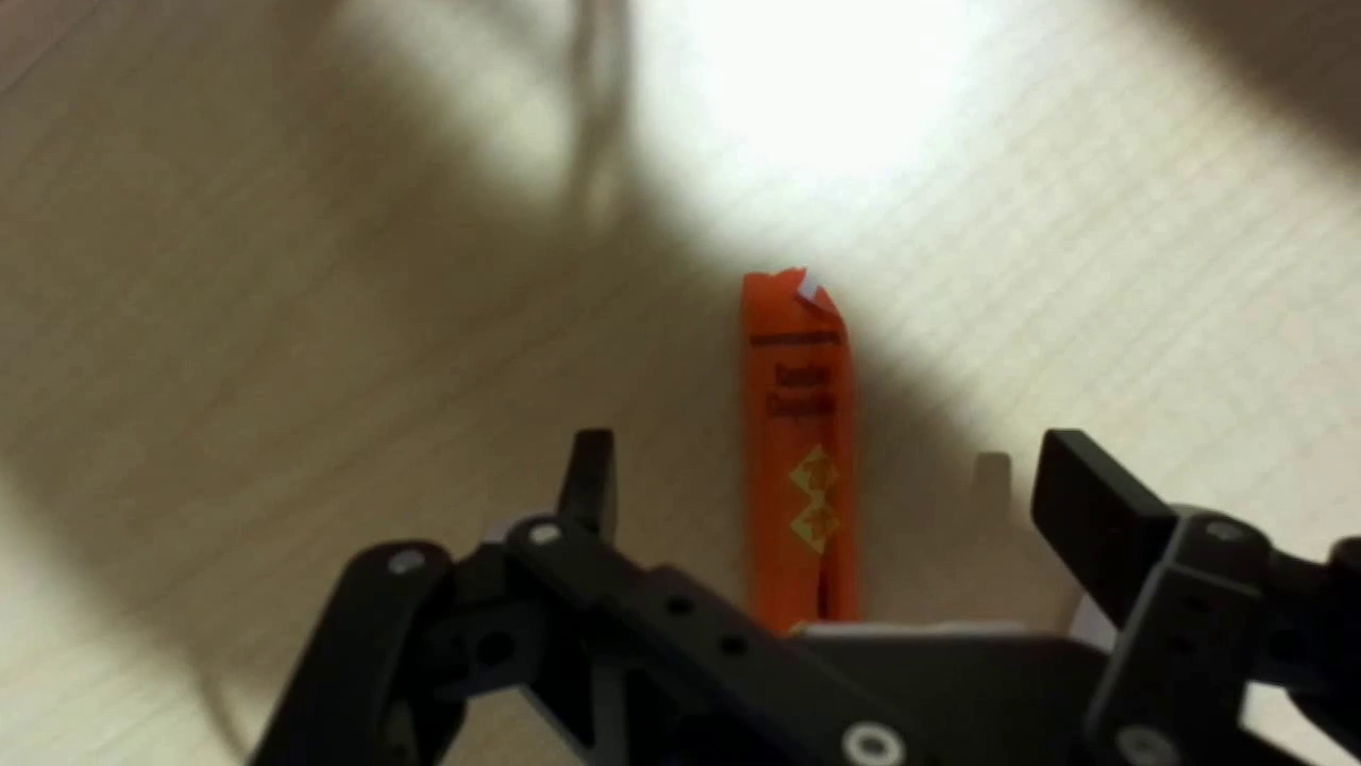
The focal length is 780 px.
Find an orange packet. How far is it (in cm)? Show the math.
Position in the image: (795, 347)
Edge pixels: (746, 452), (852, 449)
Size in pixels = sqrt((852 - 746)**2 + (452 - 449)**2) = 106 px
Real size ~ 2.6 cm
Depth = focal length * real size / size in pixels = 780 * 2.6 / 106 = 19.1 cm
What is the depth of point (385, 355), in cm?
19.6
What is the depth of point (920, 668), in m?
0.091
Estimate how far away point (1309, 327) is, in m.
0.181
